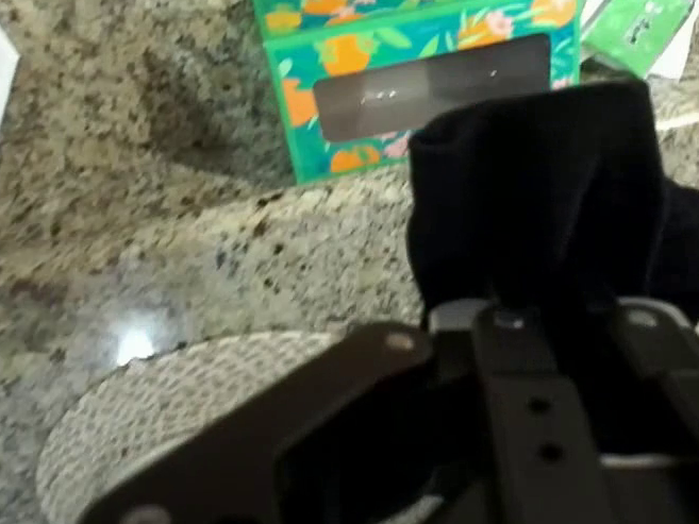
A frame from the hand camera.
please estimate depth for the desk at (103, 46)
Looks like 586 mm.
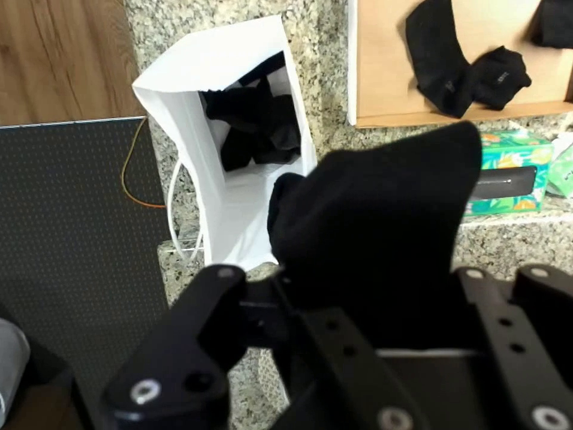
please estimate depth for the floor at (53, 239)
Looks like 1755 mm.
